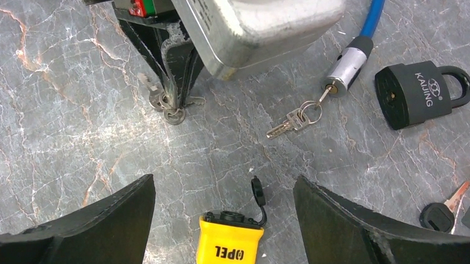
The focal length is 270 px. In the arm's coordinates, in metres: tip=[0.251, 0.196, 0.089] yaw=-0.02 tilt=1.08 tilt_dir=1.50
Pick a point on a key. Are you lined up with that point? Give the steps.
Key: at (297, 122)
Going straight down, the gripper lands at: (217, 187)
Gap right in the picture ~ 0.071 m
Gap up in the picture ~ 0.058 m
Picture right, in the arm's axes = (cos(yaw), sin(yaw)) = (cos(-0.02), sin(-0.02)) = (1.000, -0.020)
Picture up, in the arm's axes = (-sin(yaw), cos(yaw)) = (0.020, 1.000)
Move = gap right * picture right + gap up * picture up = 0.071 * (1.000, -0.020) + 0.058 * (0.020, 1.000) = (0.072, 0.057) m
Target = tip + move = (0.251, 0.196) + (0.072, 0.057) = (0.323, 0.253) m
Length of the move = sqrt(0.072**2 + 0.057**2) = 0.092 m
Lined up (within 0.02 m)? 0.092 >= 0.02, so no
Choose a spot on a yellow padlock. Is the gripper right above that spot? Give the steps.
Yellow padlock: at (231, 234)
Going straight down, the gripper lands at: (217, 187)
Gap right in the picture ~ 0.009 m
Gap up in the picture ~ -0.036 m
Picture right, in the arm's axes = (cos(yaw), sin(yaw)) = (cos(-0.02), sin(-0.02)) = (1.000, -0.020)
Picture up, in the arm's axes = (-sin(yaw), cos(yaw)) = (0.020, 1.000)
Move = gap right * picture right + gap up * picture up = 0.009 * (1.000, -0.020) + (-0.036) * (0.020, 1.000) = (0.008, -0.036) m
Target = tip + move = (0.251, 0.196) + (0.008, -0.036) = (0.259, 0.160) m
Length of the move = sqrt(0.008**2 + (-0.036)**2) = 0.037 m
Lined up (within 0.02 m)? 0.037 >= 0.02, so no
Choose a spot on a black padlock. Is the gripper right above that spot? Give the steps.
Black padlock: at (415, 100)
Going straight down, the gripper lands at: (217, 187)
Gap right in the picture ~ 0.167 m
Gap up in the picture ~ 0.071 m
Picture right, in the arm's axes = (cos(yaw), sin(yaw)) = (cos(-0.02), sin(-0.02)) = (1.000, -0.020)
Picture up, in the arm's axes = (-sin(yaw), cos(yaw)) = (0.020, 1.000)
Move = gap right * picture right + gap up * picture up = 0.167 * (1.000, -0.020) + 0.071 * (0.020, 1.000) = (0.168, 0.068) m
Target = tip + move = (0.251, 0.196) + (0.168, 0.068) = (0.419, 0.264) m
Length of the move = sqrt(0.168**2 + 0.068**2) = 0.181 m
Lined up (within 0.02 m)? 0.181 >= 0.02, so no
